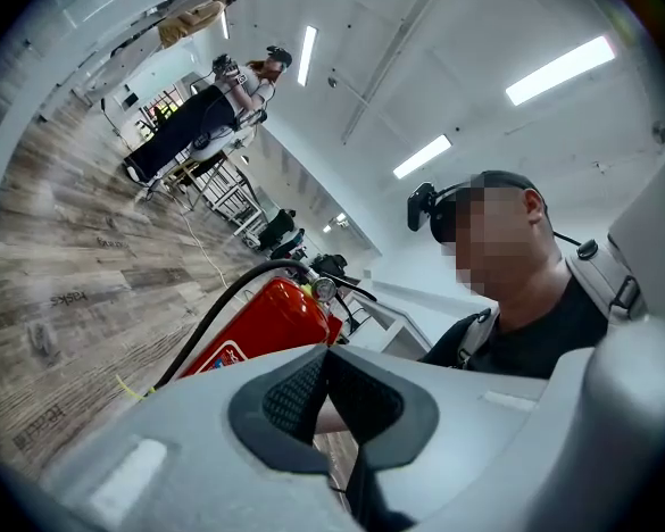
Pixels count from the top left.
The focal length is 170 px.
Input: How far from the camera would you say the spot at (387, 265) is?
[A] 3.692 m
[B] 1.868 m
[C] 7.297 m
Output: A
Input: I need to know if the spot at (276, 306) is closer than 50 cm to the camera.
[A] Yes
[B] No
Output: A
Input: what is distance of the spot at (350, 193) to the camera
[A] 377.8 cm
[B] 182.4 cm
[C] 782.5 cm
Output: A
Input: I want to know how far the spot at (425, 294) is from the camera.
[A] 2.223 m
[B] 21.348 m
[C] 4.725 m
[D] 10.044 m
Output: A
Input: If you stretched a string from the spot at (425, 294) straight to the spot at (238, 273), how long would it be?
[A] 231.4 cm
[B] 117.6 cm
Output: A
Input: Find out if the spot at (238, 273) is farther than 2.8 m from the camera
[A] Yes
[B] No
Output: B
